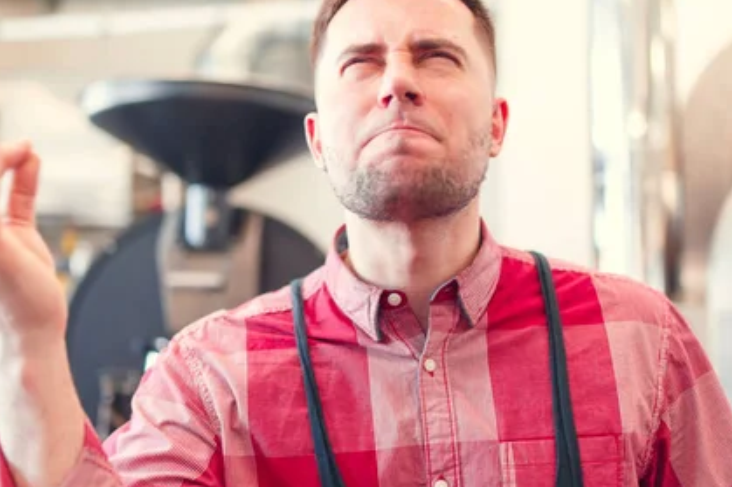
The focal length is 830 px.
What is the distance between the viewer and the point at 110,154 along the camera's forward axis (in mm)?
2340

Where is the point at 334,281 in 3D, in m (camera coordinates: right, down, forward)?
(-0.04, 0.04, 0.94)

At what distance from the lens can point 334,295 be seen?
3.05 feet

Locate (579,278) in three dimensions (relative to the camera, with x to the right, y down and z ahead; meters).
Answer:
(0.24, 0.04, 0.95)

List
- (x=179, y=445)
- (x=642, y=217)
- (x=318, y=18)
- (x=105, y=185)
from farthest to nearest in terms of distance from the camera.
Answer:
(x=105, y=185) → (x=642, y=217) → (x=318, y=18) → (x=179, y=445)

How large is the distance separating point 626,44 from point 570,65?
1.77 ft

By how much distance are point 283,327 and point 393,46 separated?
0.33 m

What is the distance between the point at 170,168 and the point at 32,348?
803 millimetres

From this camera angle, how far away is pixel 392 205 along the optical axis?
34.0 inches

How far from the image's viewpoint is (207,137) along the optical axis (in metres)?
1.26

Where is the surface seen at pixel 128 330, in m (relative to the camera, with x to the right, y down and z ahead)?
(-0.39, 0.14, 1.35)

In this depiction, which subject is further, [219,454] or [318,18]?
[318,18]

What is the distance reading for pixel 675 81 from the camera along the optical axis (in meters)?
1.76

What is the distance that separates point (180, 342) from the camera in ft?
3.00

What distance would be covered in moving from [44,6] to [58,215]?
39.6 inches

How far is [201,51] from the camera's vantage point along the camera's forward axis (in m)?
2.50

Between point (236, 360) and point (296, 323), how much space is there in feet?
0.25

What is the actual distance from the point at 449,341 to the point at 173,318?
56cm

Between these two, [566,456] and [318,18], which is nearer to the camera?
[566,456]

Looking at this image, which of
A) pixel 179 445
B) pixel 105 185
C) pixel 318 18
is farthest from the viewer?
pixel 105 185

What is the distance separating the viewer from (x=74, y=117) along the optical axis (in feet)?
7.74

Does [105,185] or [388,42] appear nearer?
[388,42]

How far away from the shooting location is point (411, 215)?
2.87ft
